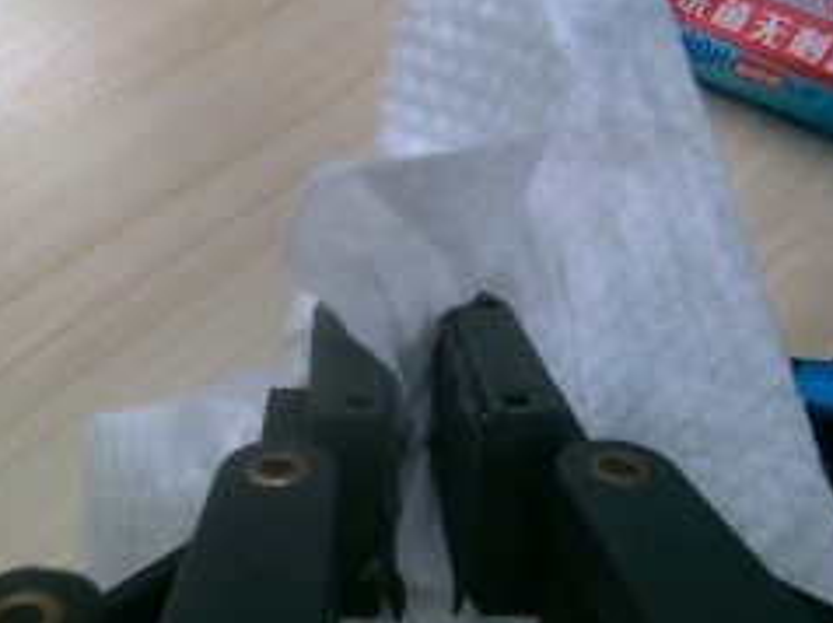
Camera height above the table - 138 mm.
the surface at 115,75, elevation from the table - 0 mm.
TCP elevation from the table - 39 mm.
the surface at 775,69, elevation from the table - 19 mm.
